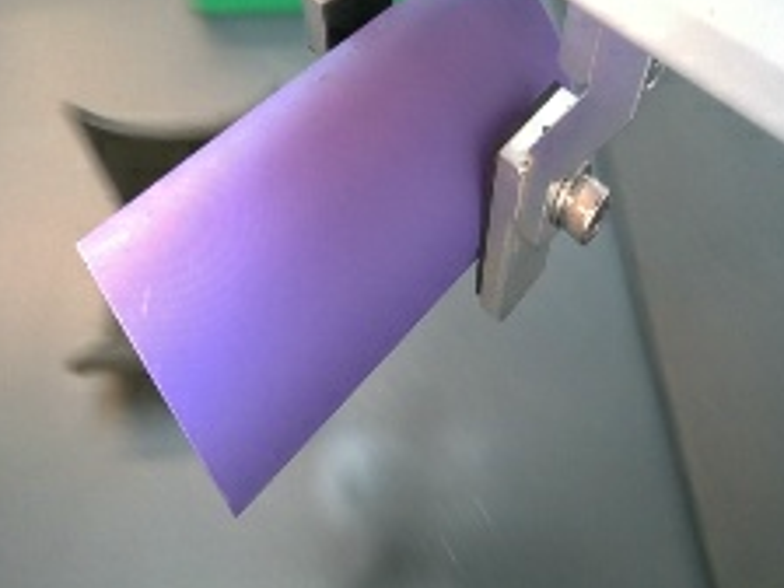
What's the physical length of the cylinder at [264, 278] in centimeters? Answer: I make the cylinder at [264, 278] about 9.7 centimeters.
